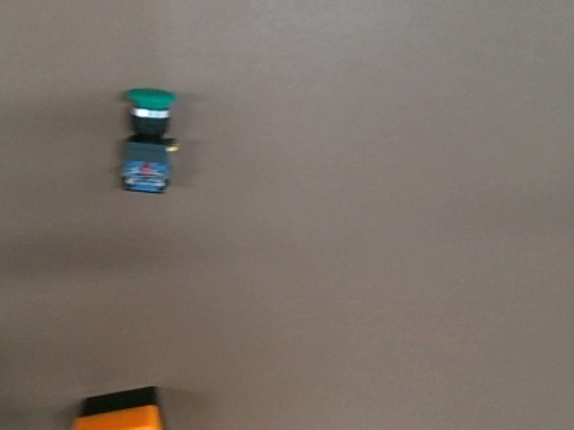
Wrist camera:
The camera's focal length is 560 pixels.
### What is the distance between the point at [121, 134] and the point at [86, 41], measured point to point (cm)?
7.6 centimeters

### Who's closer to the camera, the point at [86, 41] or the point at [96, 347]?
The point at [86, 41]

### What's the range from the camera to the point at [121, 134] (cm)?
45.1 centimeters

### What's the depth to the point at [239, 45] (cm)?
44.9 centimeters

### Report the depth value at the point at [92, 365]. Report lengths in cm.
50.2 centimeters

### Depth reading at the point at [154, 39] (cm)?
43.7 centimeters

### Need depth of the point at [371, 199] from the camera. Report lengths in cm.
50.0 centimeters

